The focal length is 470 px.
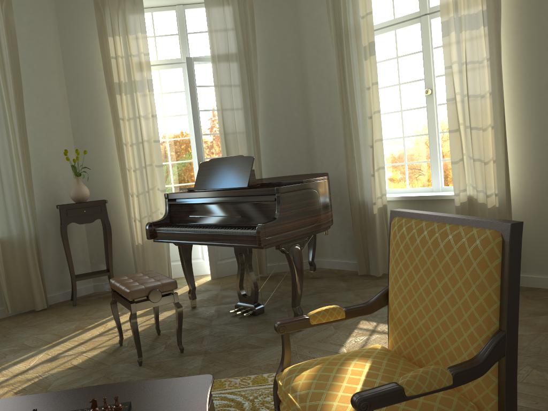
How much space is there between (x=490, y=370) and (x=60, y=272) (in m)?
5.14

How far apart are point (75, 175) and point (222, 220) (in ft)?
7.48

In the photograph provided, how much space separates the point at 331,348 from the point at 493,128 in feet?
7.84

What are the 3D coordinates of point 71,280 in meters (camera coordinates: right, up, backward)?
(-2.32, -0.86, -5.44)

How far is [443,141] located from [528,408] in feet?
10.3

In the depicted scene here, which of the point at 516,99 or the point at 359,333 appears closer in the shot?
the point at 359,333

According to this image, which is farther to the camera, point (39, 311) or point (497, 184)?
point (39, 311)

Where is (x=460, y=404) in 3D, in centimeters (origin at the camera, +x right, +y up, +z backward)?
(57, -61, -145)

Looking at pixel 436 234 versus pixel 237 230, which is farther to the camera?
pixel 237 230

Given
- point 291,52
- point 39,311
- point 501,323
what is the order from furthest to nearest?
point 291,52
point 39,311
point 501,323

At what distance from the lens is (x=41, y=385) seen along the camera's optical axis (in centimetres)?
323

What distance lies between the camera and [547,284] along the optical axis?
417 centimetres

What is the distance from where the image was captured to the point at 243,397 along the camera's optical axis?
275cm

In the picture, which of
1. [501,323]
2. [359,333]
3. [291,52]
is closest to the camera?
[501,323]

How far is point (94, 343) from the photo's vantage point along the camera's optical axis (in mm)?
3948

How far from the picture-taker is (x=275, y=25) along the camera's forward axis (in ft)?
18.5

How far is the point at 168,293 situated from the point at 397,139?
10.2ft

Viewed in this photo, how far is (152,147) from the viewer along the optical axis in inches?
220

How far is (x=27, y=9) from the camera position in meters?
5.29

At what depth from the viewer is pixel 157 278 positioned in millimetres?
3596

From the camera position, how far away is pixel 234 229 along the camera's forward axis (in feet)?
12.4

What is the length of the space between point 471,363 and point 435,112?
4.03 m

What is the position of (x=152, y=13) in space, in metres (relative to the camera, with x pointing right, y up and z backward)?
(-1.50, 2.37, -5.86)
